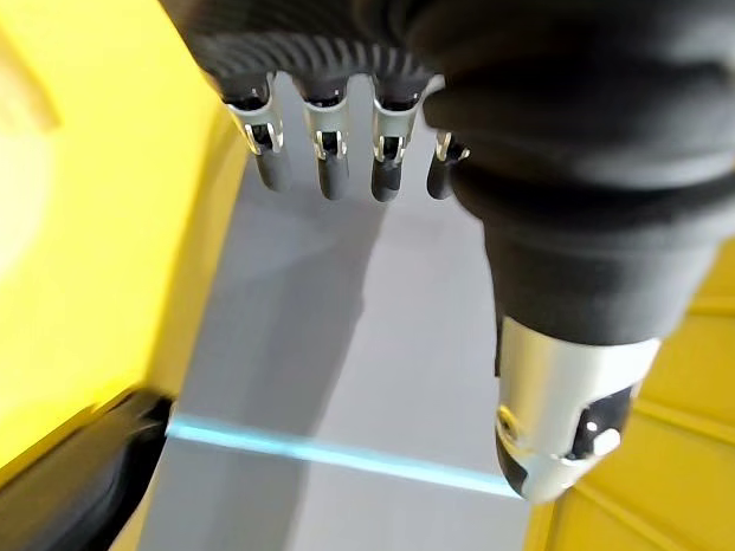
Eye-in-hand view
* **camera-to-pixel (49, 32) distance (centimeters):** 17.1
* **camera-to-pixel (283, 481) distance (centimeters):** 80.1
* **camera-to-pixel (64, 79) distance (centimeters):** 18.8
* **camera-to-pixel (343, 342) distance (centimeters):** 85.7
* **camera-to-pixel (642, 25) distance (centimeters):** 4.1
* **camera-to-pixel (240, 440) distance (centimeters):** 78.7
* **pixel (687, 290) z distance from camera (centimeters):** 6.0
